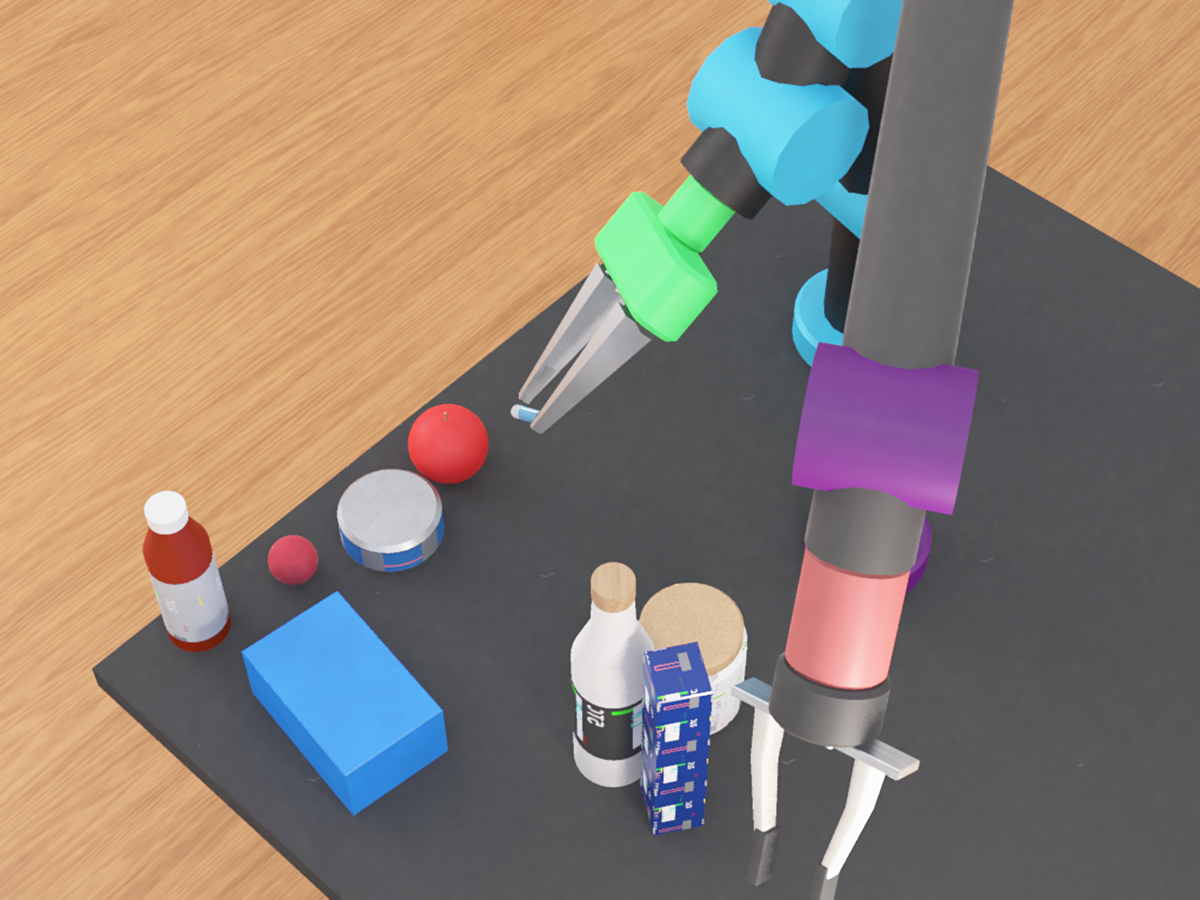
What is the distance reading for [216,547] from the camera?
2.47 metres

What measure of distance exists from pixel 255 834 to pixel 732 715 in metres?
0.86

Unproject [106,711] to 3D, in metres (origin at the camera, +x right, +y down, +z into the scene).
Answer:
(-0.567, 0.300, 2.328)

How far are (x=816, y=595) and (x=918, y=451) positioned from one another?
0.10 m

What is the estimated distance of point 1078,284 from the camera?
1843mm

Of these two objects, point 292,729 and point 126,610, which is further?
point 126,610

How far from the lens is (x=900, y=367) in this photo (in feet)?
3.36

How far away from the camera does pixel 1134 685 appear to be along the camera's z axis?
1582 millimetres

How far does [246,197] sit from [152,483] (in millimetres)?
506

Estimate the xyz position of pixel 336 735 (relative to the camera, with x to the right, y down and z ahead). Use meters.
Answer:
(-0.193, 0.209, 1.488)

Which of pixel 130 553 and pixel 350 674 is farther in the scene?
pixel 130 553

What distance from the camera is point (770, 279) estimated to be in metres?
1.85

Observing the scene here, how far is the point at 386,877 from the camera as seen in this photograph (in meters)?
1.48

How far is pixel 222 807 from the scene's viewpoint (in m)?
2.25

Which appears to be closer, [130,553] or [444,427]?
[444,427]

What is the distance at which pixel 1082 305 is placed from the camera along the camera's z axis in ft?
6.00

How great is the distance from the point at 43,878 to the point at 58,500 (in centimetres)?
51.6
